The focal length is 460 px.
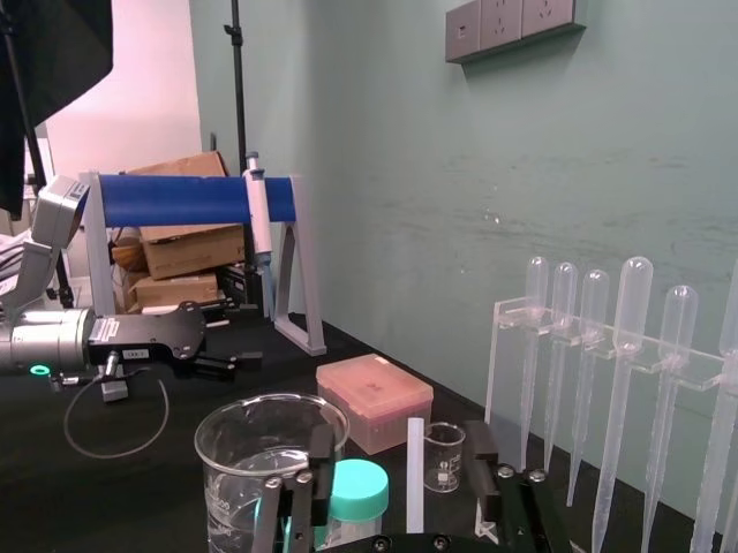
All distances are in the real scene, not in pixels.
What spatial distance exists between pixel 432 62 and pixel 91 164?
211.0 centimetres

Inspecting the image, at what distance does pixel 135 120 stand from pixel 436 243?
6.956ft

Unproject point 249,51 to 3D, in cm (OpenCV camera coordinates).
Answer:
(-49.3, -92.7, 179.4)

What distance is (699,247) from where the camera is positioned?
22.51 inches

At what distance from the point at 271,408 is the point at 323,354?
384 millimetres

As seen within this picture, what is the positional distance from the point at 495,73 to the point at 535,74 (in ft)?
0.29

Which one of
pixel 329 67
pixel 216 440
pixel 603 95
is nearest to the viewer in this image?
pixel 216 440

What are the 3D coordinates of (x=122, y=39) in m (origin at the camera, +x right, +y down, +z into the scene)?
(-1.278, -1.246, 2.291)

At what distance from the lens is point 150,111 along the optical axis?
2.41 m

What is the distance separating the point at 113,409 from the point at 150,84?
7.805ft

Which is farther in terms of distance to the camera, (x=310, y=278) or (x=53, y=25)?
(x=53, y=25)

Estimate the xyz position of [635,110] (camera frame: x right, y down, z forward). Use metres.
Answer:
(0.359, -0.238, 0.616)

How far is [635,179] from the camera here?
628mm

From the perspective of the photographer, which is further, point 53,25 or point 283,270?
point 53,25

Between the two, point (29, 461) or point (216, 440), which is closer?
point (216, 440)

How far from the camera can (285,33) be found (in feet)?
4.96

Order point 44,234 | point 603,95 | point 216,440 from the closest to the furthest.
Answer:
point 216,440, point 44,234, point 603,95

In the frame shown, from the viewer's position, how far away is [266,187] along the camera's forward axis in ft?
2.24

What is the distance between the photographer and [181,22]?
7.909 feet

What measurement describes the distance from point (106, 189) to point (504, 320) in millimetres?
510

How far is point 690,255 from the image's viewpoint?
582mm

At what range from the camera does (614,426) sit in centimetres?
25.8

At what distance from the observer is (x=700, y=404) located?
1.935 feet
